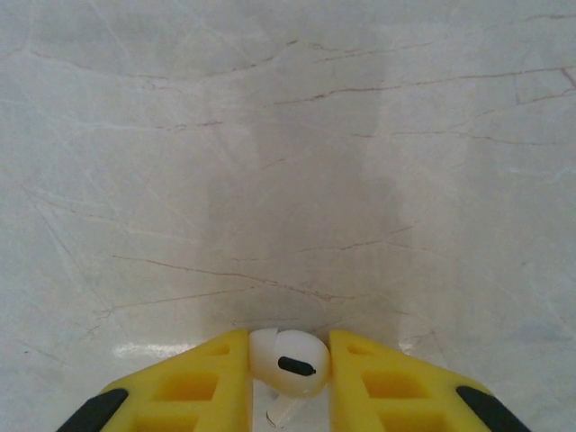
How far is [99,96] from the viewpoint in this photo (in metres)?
0.07

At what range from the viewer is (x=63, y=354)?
100mm

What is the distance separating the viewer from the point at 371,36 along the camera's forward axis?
6.8cm

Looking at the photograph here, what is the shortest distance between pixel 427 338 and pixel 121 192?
0.09 meters

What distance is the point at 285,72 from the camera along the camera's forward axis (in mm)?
72

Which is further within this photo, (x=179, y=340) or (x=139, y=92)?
(x=179, y=340)

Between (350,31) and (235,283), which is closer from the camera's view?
(350,31)

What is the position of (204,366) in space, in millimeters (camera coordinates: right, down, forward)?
(-16, 30, 72)

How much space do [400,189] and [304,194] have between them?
0.070ft

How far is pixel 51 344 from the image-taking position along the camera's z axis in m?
0.10

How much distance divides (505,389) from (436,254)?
4.7 cm

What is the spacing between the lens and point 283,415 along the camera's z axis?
97 mm

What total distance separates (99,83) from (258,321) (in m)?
0.07

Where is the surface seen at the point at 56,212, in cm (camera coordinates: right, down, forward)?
(-5.5, -0.1, 8.5)

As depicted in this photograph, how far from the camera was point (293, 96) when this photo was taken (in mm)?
73

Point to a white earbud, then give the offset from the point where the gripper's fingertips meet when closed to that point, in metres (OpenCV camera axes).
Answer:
(290, 363), offset (0.000, -0.001, -0.011)

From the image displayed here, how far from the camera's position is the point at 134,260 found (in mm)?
88

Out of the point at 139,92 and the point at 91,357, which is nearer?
the point at 139,92
